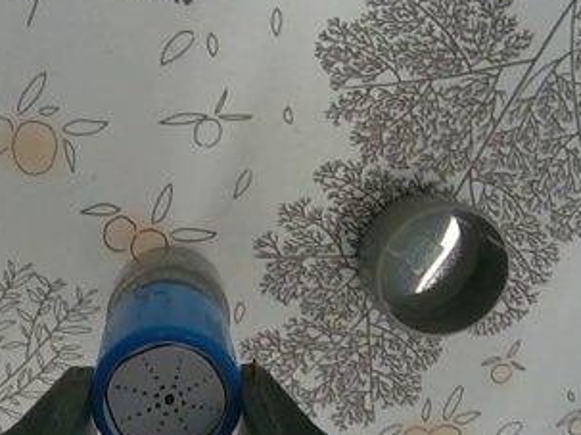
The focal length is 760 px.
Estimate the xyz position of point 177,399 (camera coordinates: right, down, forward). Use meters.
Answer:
(-0.020, 0.032, 0.127)

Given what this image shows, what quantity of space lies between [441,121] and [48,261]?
0.102m

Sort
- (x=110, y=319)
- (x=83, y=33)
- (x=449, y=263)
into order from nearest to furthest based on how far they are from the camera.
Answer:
(x=110, y=319), (x=83, y=33), (x=449, y=263)

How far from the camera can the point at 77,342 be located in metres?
0.187

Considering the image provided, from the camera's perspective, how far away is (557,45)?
0.627 feet

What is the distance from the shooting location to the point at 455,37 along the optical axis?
7.36 inches

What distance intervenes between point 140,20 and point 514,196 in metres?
0.100

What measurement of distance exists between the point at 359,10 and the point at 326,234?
53 millimetres

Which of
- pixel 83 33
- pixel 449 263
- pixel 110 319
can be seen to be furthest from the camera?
pixel 449 263

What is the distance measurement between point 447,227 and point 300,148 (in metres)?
0.041

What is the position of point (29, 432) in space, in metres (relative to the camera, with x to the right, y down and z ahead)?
(-0.036, 0.030, 0.099)

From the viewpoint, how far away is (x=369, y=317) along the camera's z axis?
19.7cm

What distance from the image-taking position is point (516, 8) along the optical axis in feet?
0.616

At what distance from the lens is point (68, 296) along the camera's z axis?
184 millimetres

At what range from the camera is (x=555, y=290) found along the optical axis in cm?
20.4

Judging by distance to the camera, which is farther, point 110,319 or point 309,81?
point 309,81

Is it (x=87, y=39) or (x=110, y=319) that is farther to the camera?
(x=87, y=39)

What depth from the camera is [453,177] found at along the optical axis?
19.4 centimetres

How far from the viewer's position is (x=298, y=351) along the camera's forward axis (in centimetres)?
19.7

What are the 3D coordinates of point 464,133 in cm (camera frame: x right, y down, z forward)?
(4.1, -2.0, 19.2)

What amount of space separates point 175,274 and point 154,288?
1.3 centimetres
